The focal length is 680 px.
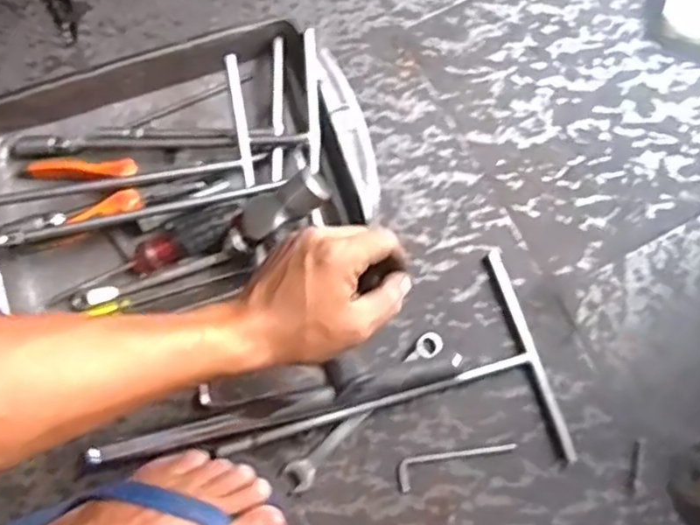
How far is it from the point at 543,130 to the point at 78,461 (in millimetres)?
537

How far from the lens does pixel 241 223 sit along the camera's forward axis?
60.5 cm

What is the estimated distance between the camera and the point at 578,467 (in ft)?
2.068

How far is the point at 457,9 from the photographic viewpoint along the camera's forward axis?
0.701 metres

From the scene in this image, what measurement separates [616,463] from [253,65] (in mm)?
500

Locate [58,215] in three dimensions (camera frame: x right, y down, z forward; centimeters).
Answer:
(-26.7, -4.3, 60.2)

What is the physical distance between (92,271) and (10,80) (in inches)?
8.53

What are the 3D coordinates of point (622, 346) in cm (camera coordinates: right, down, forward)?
(25.2, 7.8, 66.0)

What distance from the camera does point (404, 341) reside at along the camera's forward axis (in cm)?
63.6

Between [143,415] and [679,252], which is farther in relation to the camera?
[679,252]

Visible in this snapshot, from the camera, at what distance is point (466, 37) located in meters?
0.695

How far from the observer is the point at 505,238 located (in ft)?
2.172

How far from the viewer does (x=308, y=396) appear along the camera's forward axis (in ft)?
1.980

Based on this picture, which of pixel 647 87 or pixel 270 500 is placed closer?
pixel 270 500

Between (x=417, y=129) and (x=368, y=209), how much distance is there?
119 mm

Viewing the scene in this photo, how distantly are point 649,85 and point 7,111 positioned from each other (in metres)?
0.627

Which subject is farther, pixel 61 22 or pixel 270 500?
pixel 61 22

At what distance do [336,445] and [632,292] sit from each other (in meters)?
0.313

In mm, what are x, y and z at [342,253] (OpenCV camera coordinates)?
(-5, -6, 437)

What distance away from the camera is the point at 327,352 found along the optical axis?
0.447m

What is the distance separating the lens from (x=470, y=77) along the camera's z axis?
2.261 feet
